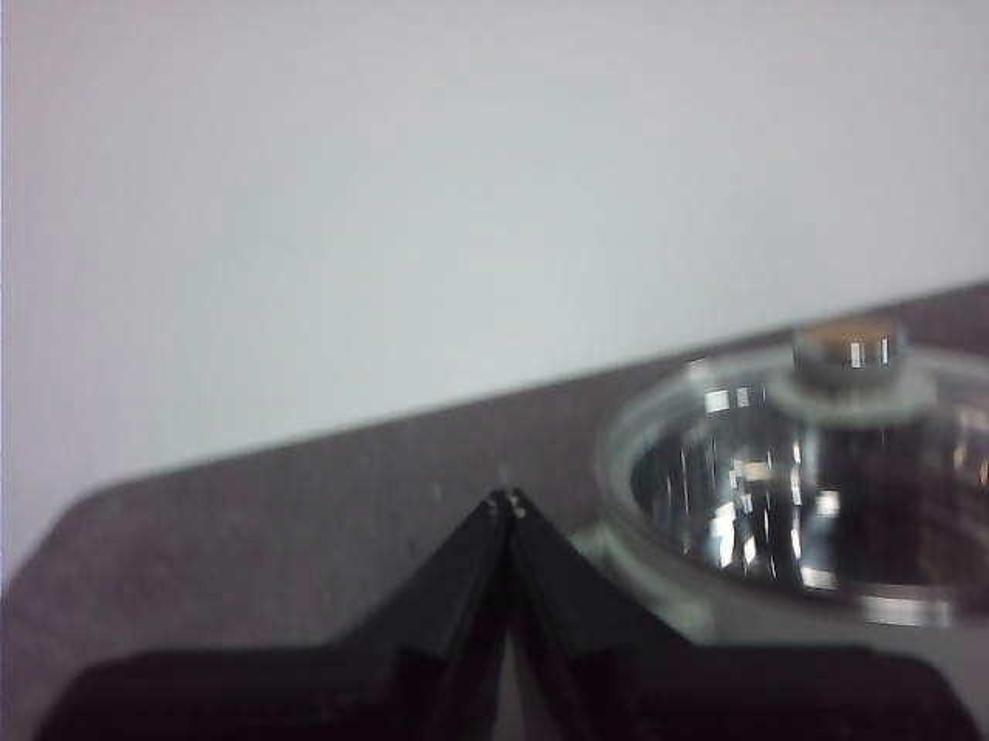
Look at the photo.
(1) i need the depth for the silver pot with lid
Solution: 40.6 centimetres
